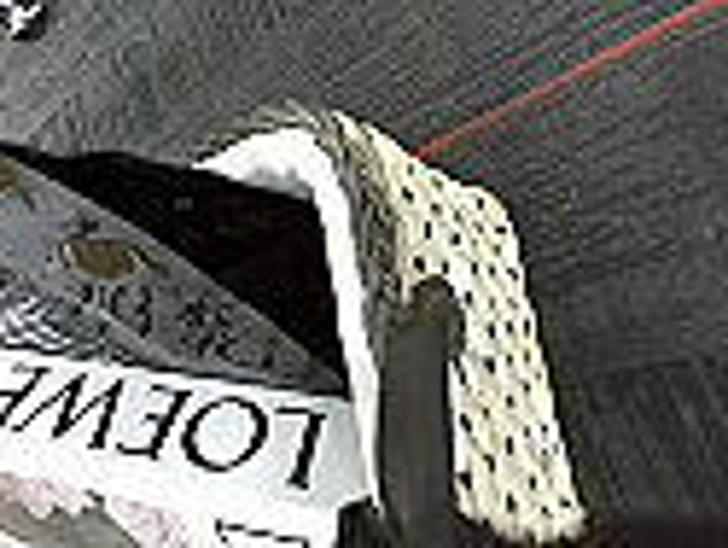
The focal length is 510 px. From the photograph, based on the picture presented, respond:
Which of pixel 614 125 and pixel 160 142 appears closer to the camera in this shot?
pixel 614 125

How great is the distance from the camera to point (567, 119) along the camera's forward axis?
0.463m

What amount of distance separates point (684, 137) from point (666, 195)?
0.046 metres

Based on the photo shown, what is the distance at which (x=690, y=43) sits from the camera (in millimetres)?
423

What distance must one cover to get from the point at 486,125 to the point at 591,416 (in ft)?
0.909

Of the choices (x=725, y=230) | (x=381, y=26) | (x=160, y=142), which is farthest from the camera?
(x=160, y=142)

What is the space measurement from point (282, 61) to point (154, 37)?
24.8 cm

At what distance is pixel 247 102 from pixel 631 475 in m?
0.565

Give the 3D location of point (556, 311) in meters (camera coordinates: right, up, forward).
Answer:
(0.168, -0.034, 0.467)

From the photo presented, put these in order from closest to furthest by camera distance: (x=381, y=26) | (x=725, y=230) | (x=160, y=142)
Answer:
1. (x=725, y=230)
2. (x=381, y=26)
3. (x=160, y=142)

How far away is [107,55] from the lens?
0.766 metres

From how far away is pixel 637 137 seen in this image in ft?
1.440

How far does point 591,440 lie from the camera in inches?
17.87

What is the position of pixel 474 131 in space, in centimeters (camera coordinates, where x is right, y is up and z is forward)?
(10.4, 13.6, 50.0)

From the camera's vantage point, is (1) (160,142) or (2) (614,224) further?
(1) (160,142)

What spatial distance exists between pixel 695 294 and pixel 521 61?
0.247 m

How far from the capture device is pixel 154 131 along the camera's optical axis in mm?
717

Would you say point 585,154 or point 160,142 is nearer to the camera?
point 585,154

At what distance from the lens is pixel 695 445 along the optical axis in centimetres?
42.2

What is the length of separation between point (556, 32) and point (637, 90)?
3.48 inches

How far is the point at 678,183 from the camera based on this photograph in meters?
0.426

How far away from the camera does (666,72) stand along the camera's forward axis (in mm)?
430

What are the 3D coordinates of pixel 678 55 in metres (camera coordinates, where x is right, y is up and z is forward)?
(0.245, 0.172, 0.426)
